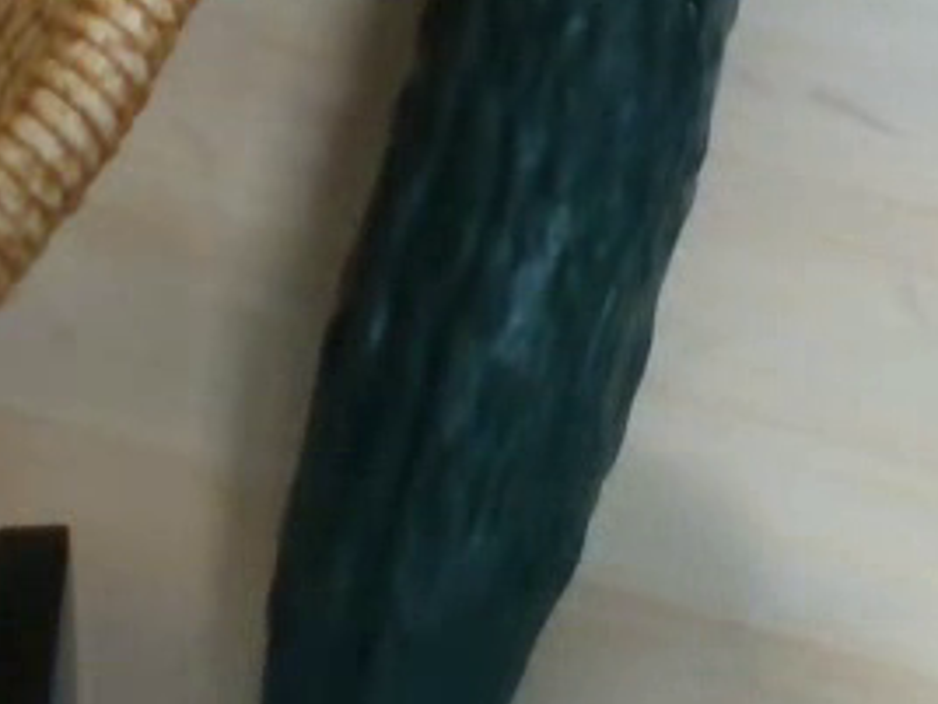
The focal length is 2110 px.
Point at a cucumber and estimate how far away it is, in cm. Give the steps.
Pixel: (540, 201)
Opposite edges: (388, 147), (684, 222)
Apparent size = sqrt((684 - 388)^2 + (222 - 147)^2) = 305 px
Physical size: about 3.3 cm
Distance from the camera = focal length * physical size / apparent size = 2110 * 3.3 / 305 = 22.8 cm
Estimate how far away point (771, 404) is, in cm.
26.3
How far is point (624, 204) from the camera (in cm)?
22.4
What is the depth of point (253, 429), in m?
0.26
